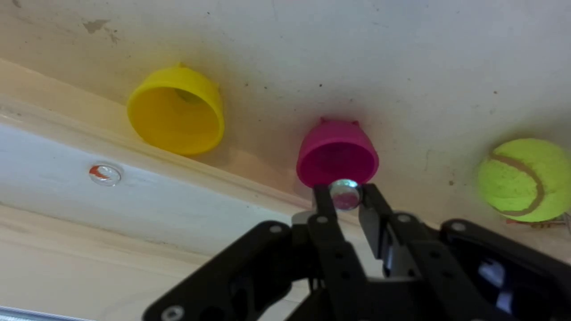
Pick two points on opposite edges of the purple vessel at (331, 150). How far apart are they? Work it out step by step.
Real size ~ 5.1 cm
Endpoints: (298, 153), (374, 148)
Size in pixels = sqrt((374 - 298)**2 + (153 - 148)**2) = 76 px
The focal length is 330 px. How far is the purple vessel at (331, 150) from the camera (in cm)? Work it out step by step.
Depth = focal length * real size / size in pixels = 330 * 5.1 / 76 = 22.1 cm
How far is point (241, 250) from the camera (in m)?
0.11
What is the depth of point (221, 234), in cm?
23.4
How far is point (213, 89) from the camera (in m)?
0.21
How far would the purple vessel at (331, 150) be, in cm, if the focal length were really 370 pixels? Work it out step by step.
Depth = focal length * real size / size in pixels = 370 * 5.1 / 76 = 24.8 cm
